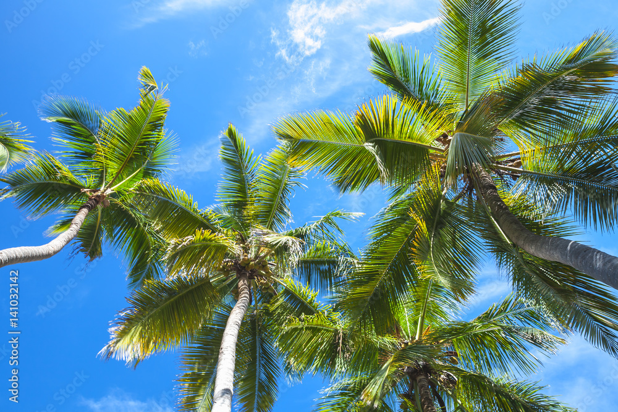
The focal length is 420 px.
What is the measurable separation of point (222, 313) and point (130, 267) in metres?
3.38

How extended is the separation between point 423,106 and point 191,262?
544cm

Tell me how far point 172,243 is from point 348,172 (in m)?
3.70

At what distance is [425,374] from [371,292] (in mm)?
2704

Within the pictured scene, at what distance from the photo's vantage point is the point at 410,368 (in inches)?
350

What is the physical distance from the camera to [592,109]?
7.09 meters

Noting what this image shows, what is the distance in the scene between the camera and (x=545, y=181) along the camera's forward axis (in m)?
7.57

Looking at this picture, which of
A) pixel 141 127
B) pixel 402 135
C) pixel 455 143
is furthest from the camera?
pixel 141 127

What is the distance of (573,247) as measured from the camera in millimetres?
5598

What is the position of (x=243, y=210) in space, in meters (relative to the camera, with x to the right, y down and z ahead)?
(-1.71, 0.13, 10.82)

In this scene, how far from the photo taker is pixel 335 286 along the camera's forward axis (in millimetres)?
8445

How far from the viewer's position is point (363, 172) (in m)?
8.27

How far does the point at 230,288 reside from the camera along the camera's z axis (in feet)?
34.5

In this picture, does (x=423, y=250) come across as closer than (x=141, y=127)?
Yes

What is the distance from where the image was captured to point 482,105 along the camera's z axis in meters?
6.74

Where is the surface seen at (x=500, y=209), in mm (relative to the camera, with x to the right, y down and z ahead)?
(3371, 65, 7336)

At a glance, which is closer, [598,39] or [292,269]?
[598,39]

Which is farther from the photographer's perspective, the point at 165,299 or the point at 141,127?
the point at 141,127

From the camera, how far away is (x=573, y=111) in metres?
7.28

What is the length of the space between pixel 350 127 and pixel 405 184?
191 centimetres

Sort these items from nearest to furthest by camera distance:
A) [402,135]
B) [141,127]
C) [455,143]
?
[455,143] < [402,135] < [141,127]

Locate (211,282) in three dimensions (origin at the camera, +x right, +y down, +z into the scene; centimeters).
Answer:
(-228, 180, 978)

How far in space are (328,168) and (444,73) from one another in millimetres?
3489
